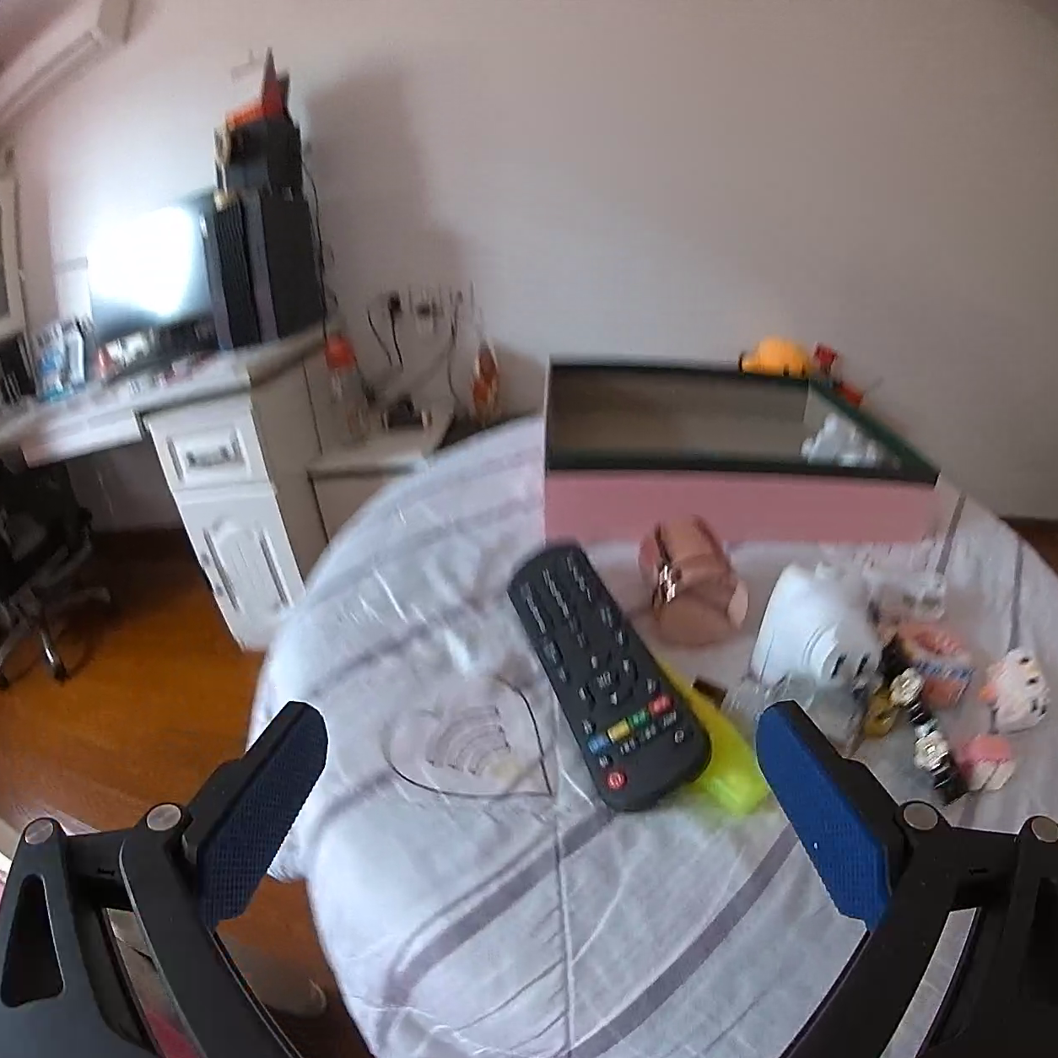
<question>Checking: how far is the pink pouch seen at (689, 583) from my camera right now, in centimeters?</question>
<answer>Around 22.3 centimeters.</answer>
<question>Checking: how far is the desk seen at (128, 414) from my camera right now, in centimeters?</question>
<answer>Around 83.3 centimeters.</answer>
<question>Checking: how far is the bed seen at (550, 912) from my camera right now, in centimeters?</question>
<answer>Around 13.6 centimeters.</answer>
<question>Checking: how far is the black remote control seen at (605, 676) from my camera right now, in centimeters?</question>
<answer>Around 20.1 centimeters.</answer>
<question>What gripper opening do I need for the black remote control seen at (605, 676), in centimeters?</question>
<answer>Around 4.2 centimeters.</answer>
